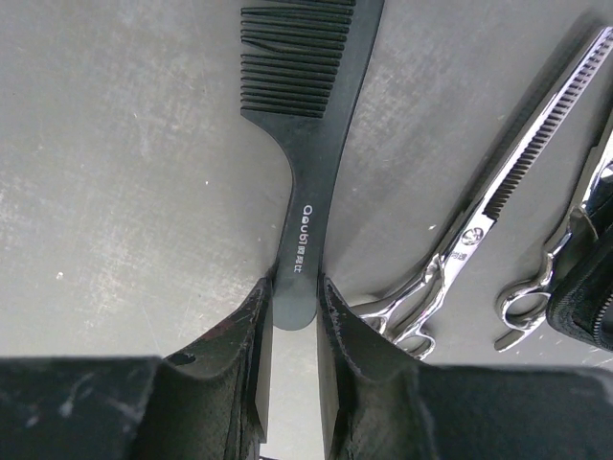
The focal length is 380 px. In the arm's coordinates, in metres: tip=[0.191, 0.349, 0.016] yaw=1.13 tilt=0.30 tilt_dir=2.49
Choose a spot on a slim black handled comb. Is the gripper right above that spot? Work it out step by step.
Slim black handled comb: pixel (305, 71)
Going straight down, the gripper lands at: (297, 283)
Offset right in the image ≈ 0.003 m
Offset up in the image ≈ 0.079 m
Image right, in the arm's axes = (cos(yaw), sin(yaw)) = (cos(1.13), sin(1.13)) = (0.427, 0.904)
Image up, in the arm's axes = (-sin(yaw), cos(yaw)) = (-0.904, 0.427)
Move = offset right × image right + offset up × image up = 0.003 × (0.427, 0.904) + 0.079 × (-0.904, 0.427) = (-0.070, 0.036) m
Target = tip + move = (0.191, 0.349) + (-0.070, 0.036) = (0.121, 0.385) m
Distance to move = √((-0.070)² + 0.036²) = 0.079 m
Lined up (within 0.02 m)? 0.079 ≥ 0.02, so no
